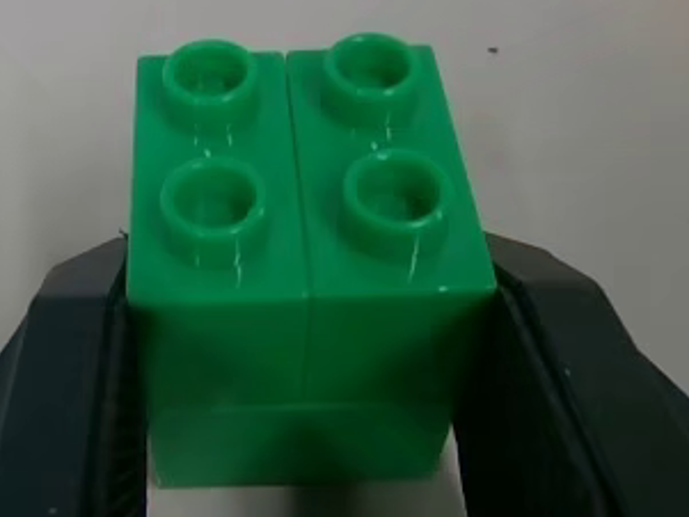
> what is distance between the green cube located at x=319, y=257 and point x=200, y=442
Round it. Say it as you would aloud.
One inch.
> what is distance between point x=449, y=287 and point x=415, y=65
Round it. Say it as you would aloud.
One inch.
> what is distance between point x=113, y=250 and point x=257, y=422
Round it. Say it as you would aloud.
One inch.
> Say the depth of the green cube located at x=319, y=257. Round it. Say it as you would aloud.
Three inches.
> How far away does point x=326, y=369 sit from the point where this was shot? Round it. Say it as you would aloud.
Three inches.
